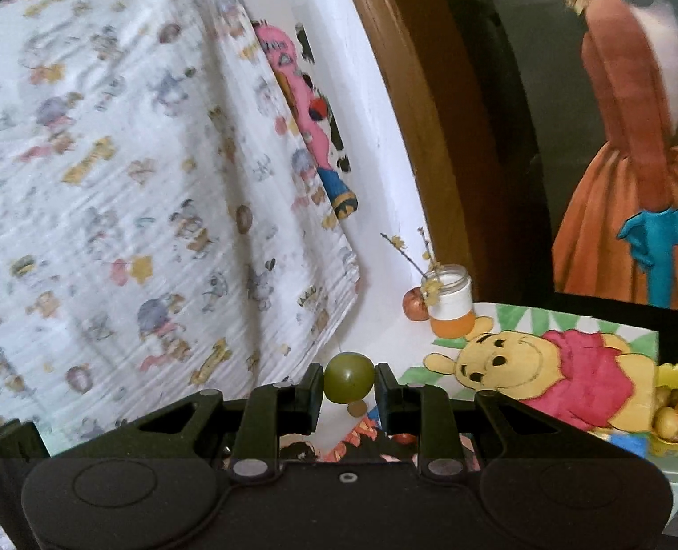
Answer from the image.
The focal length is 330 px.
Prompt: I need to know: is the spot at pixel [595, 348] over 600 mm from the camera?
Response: No.

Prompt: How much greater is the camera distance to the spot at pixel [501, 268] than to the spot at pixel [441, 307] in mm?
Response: 144

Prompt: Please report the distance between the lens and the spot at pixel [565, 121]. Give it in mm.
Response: 477

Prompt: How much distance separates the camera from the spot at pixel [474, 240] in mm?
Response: 564

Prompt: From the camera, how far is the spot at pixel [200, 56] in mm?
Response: 335

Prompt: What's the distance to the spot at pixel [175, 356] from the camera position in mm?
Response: 357

